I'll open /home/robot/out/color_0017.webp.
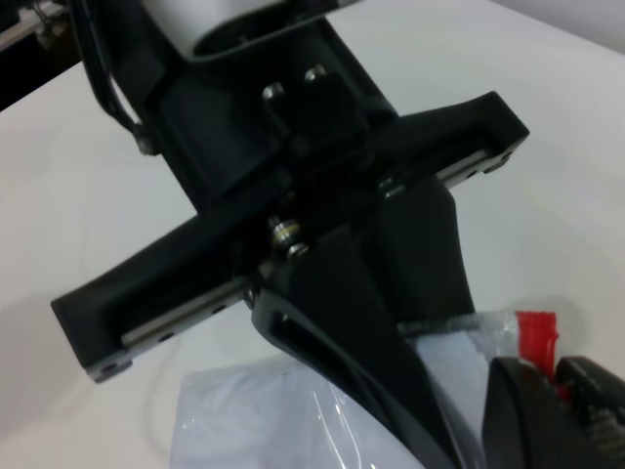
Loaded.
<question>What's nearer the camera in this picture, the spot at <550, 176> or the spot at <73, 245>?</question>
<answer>the spot at <550, 176></answer>
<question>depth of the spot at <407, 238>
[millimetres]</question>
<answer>approx. 155 mm</answer>
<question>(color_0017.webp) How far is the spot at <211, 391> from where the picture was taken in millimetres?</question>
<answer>approx. 328 mm</answer>
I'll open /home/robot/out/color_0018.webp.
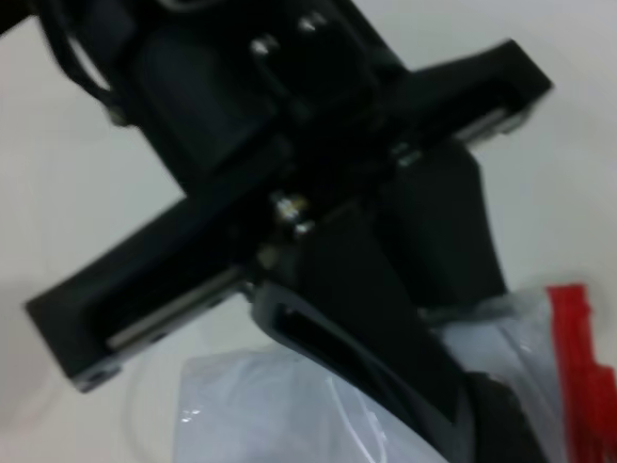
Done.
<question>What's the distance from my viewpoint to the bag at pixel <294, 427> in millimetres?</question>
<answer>approx. 291 mm</answer>
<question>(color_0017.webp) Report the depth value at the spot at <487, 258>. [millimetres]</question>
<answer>approx. 316 mm</answer>
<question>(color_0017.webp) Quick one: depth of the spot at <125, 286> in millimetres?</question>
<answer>approx. 131 mm</answer>
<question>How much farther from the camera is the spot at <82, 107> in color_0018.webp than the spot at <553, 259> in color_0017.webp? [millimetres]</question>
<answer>197 mm</answer>
